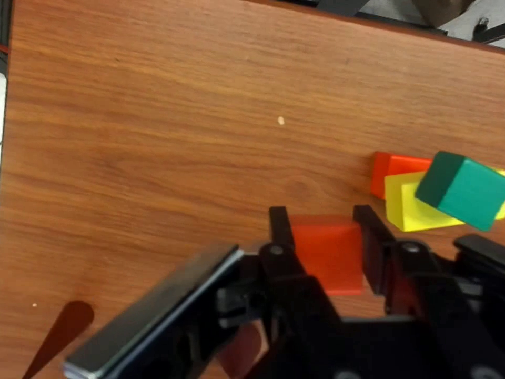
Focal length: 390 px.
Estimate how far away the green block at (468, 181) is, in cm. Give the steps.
Actual size ≈ 2.8 cm
Endpoints: (451, 216), (478, 162)
Size in pixels = √((478 − 451)² + (216 − 162)²) = 60 px
Depth = focal length × actual size ÷ size in pixels = 390 × 2.8 ÷ 60 = 18.2 cm
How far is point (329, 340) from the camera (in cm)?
7.9
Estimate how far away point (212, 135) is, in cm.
27.9
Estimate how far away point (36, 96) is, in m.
0.273
